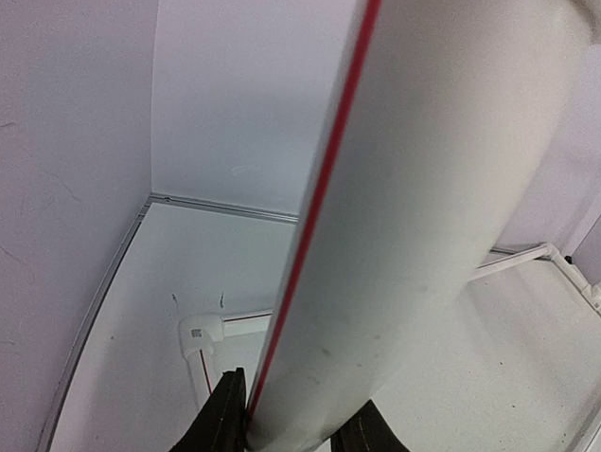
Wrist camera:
- Of the two, the surface at (103, 292) and the red-striped upright pipe at (405, 235), which one is farther back? Reply in plain English.
- The surface at (103, 292) is deeper.
- The surface at (508, 304) farther than the surface at (120, 46) by? Reply in plain English.
- I'd say 21.1 cm.
- Distance of the surface at (87, 328) from the lens? Reply in plain English.
- About 31.4 cm from the camera.
- Estimate the camera's range to the surface at (114, 84). Reply in plain English.
- About 31.8 cm from the camera.
- The surface at (199, 219) closer than 29 cm to the lens? Answer yes or no.
- No
